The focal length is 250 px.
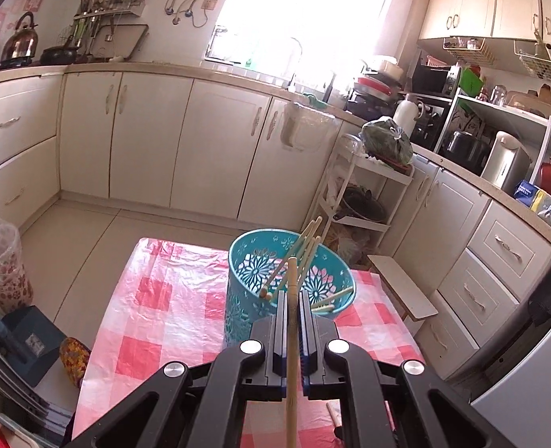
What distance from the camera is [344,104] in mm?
1611

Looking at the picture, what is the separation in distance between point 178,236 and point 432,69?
76.17 inches

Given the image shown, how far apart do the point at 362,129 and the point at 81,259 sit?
1382 mm

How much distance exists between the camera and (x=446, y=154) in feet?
3.49

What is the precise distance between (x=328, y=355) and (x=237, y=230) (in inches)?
52.32

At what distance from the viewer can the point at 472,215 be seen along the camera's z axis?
74.1 centimetres

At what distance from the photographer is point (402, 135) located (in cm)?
95.3

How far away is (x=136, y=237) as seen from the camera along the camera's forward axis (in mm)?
1066

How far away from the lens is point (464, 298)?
0.71m

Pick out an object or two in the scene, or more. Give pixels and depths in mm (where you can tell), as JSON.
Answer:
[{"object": "chopstick", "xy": [291, 376]}, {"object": "blue basket", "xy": [246, 296], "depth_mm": 202}]

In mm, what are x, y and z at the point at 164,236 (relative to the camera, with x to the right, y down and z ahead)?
(-554, 58, 1145)

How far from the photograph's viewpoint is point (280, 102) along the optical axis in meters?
1.05

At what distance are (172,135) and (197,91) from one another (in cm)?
23.4

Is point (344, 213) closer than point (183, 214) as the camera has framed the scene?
Yes

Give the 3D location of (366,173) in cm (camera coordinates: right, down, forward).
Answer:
(49.5, -28.3, 126.2)

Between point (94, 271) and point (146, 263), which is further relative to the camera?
point (94, 271)

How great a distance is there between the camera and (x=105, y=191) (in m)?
1.11

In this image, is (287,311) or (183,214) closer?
(287,311)
